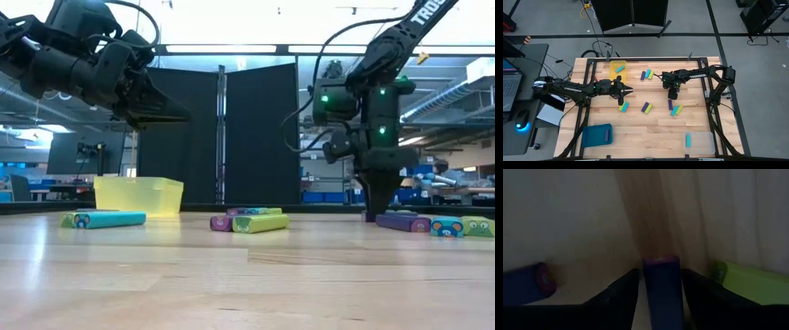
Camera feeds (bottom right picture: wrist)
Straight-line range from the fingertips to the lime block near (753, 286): 63 millimeters.
